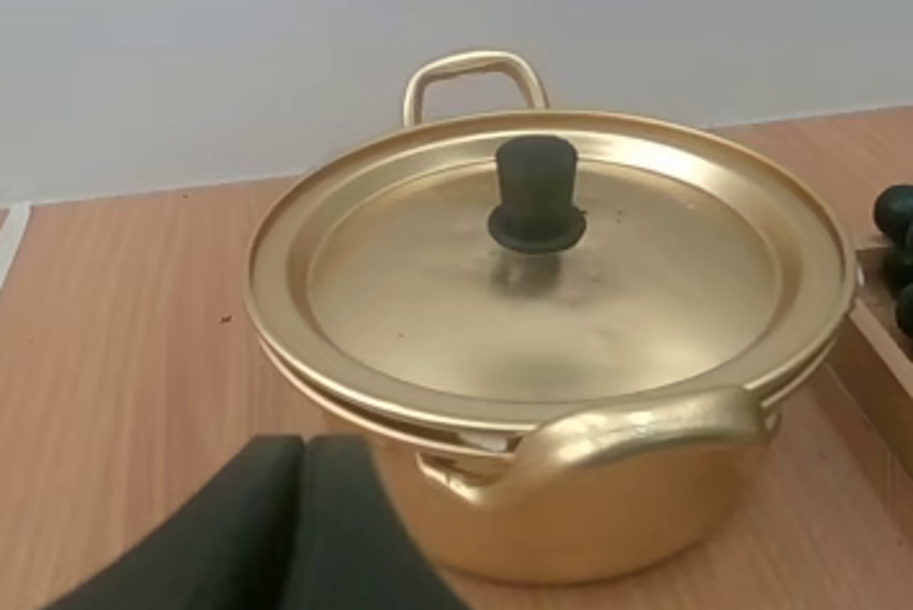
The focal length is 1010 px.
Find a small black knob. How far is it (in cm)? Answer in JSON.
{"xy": [533, 194], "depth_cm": 27.3}
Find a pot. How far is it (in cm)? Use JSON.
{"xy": [597, 518], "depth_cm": 24.4}
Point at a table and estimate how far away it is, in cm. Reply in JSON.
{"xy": [99, 405], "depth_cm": 35.6}
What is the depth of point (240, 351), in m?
0.38
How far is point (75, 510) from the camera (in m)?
0.31
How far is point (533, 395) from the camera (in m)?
0.24
